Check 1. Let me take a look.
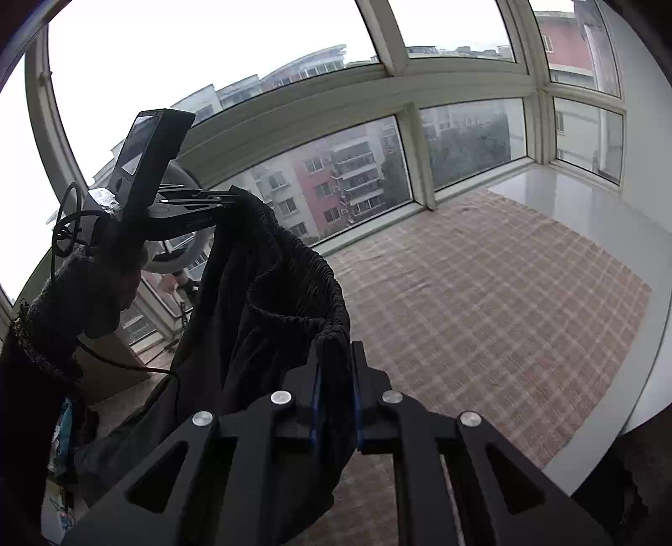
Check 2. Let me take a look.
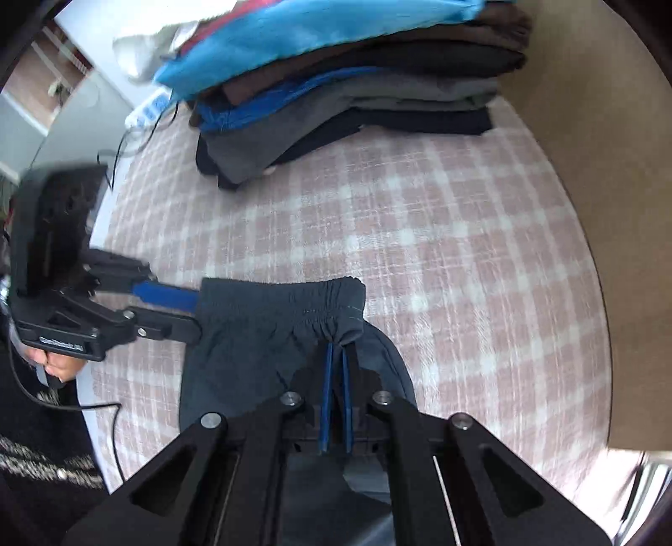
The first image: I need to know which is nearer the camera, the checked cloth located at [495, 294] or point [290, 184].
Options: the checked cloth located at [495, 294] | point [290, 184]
the checked cloth located at [495, 294]
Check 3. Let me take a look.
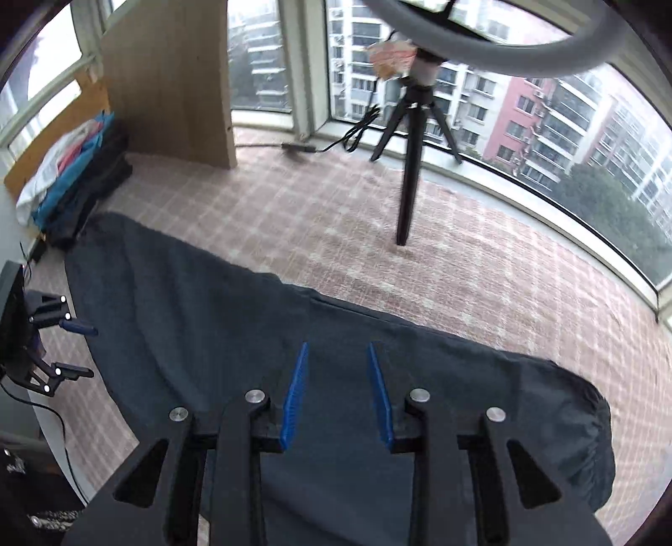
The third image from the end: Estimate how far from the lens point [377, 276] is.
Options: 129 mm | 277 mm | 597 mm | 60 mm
597 mm
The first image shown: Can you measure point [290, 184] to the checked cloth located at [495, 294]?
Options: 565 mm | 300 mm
565 mm
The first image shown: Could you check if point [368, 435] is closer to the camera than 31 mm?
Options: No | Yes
No
